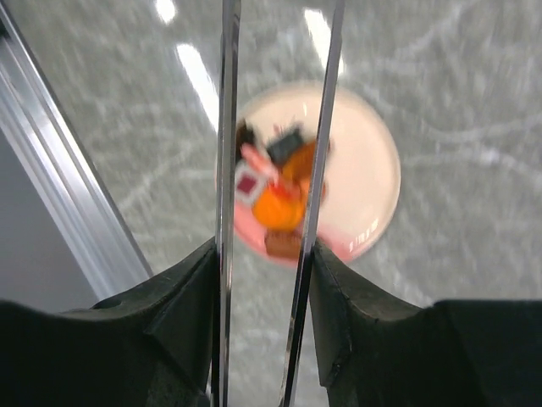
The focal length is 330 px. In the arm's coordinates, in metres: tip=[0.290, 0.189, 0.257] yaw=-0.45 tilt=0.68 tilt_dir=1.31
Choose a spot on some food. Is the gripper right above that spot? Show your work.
Food: pixel (283, 245)
Spot straight below the gripper: (303, 178)
Gap right in the image ≈ -0.023 m
Gap up in the image ≈ -0.082 m
Image right, in the arm's axes = (cos(yaw), sin(yaw)) = (cos(-0.45), sin(-0.45)) = (0.900, -0.435)
Image up, in the arm's axes = (-sin(yaw), cos(yaw)) = (0.435, 0.900)
Move = gap right × image right + gap up × image up = -0.023 × (0.900, -0.435) + (-0.082) × (0.435, 0.900) = (-0.056, -0.064) m
New position = tip + move = (0.290, 0.189) + (-0.056, -0.064) = (0.234, 0.125) m
Distance to move = √((-0.056)² + (-0.064)²) = 0.085 m
Lined up (within 0.02 m)? 0.085 ≥ 0.02, so no
